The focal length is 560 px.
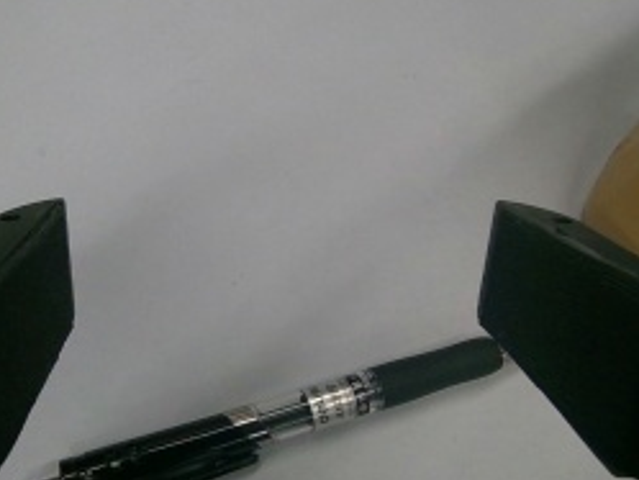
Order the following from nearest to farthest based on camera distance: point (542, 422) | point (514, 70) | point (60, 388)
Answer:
point (60, 388), point (542, 422), point (514, 70)

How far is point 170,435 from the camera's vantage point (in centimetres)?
14.3

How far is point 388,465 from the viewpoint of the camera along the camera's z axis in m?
0.16

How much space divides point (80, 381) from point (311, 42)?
0.15 metres

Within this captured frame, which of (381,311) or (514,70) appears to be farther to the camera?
(514,70)

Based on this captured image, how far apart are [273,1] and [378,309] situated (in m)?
0.14

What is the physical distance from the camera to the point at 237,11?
8.71 inches

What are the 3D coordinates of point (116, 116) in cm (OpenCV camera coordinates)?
(-7.2, -4.4, 18.8)

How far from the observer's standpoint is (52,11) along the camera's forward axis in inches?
7.97

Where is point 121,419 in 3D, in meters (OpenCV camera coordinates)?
(-0.054, 0.049, 0.147)

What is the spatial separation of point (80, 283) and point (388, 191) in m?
0.11

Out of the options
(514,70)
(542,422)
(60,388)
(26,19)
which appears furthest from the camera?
(514,70)

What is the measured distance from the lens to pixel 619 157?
19.5cm

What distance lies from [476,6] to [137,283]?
0.618ft

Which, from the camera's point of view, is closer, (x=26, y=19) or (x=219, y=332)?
(x=219, y=332)

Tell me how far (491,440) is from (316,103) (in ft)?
0.41

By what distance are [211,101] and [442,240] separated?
9.5 cm

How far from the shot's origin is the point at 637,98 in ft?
0.80

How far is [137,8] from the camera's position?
0.21 metres

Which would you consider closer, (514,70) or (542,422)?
(542,422)

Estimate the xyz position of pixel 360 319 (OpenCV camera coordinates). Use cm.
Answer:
(1.2, 2.4, 17.6)

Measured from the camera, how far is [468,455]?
16.5cm

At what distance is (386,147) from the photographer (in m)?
0.21
